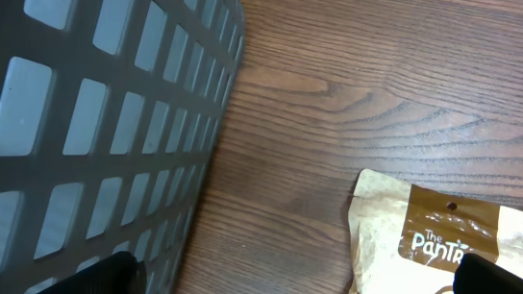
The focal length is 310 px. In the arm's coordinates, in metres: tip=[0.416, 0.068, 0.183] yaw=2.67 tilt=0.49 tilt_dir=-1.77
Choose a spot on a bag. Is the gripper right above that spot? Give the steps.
Bag: pixel (451, 246)
Spot straight below the gripper: (317, 202)
Offset right in the picture ~ 0.103 m
Offset up in the picture ~ -0.027 m
Picture right, in the arm's axes = (cos(yaw), sin(yaw)) = (cos(2.67), sin(2.67)) = (-0.891, 0.454)
Picture up, in the arm's axes = (-sin(yaw), cos(yaw)) = (-0.454, -0.891)
Move = offset right * picture right + offset up * picture up = 0.103 * (-0.891, 0.454) + (-0.027) * (-0.454, -0.891) = (-0.080, 0.071) m
Goal = tip + move = (0.416, 0.068) + (-0.080, 0.071) = (0.336, 0.139) m
Length of the move = sqrt((-0.080)**2 + 0.071**2) = 0.107 m
Lined up (within 0.02 m)? 0.107 >= 0.02, so no
